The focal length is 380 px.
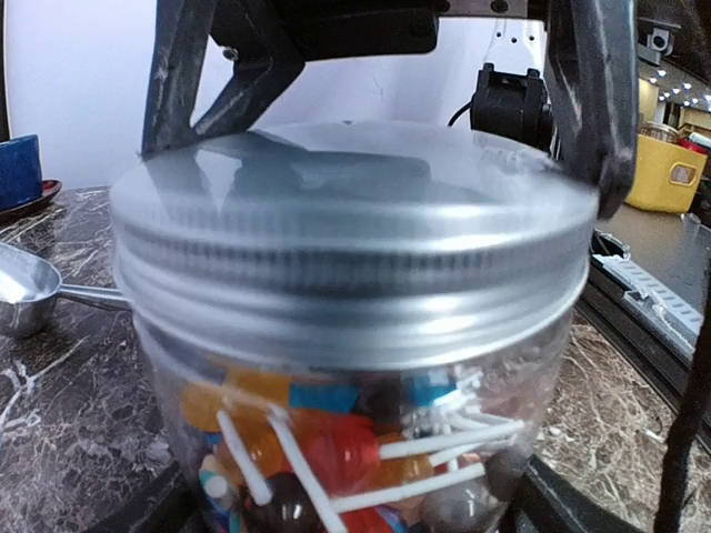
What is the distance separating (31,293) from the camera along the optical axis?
0.586 ft

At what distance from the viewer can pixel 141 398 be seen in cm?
14.8

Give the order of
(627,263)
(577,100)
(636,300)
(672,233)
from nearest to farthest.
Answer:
(577,100)
(636,300)
(627,263)
(672,233)

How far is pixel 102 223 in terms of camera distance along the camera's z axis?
0.335m

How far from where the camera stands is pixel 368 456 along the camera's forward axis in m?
0.050

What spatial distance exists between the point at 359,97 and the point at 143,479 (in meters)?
0.559

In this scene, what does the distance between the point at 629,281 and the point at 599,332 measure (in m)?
0.101

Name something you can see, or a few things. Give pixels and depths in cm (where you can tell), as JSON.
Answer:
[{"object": "jar", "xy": [522, 368]}, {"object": "candies", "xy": [334, 445], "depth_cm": 5.0}]

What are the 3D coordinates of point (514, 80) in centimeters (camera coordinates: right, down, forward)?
(16.4, -18.3, 31.5)

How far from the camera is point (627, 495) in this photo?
0.342ft

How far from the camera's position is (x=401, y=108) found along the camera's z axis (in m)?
0.563

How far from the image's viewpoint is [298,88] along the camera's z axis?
0.525m

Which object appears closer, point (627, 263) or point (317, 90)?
point (627, 263)

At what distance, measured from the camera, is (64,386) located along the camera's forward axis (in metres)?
0.145

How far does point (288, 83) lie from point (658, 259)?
41.5 centimetres

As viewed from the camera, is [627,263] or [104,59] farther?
[104,59]

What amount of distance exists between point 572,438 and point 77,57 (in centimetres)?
74.0

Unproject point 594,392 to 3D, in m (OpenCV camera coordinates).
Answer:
(0.127, 0.063, 0.159)
